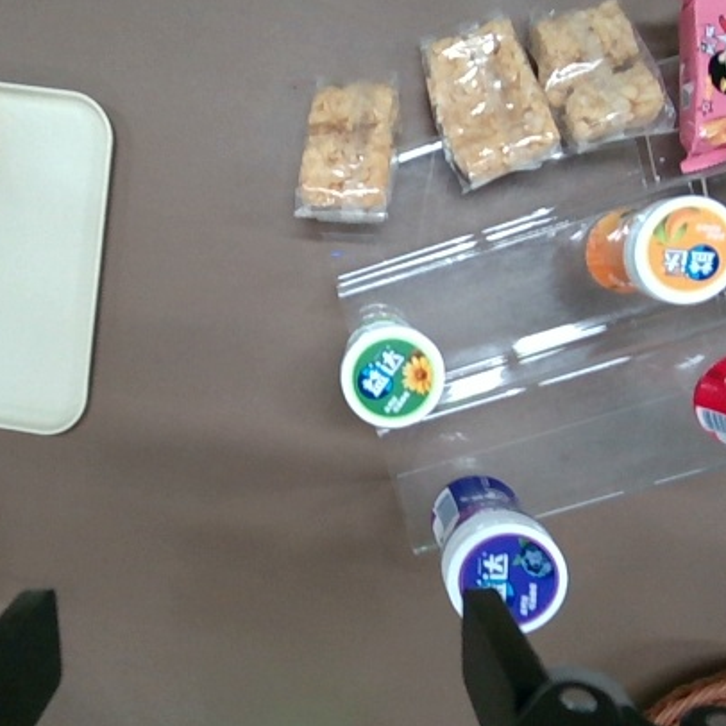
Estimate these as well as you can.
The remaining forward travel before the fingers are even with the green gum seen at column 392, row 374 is 214 mm.
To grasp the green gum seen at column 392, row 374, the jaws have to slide right.
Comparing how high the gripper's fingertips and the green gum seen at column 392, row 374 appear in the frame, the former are lower.
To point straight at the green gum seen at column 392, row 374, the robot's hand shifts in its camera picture up.
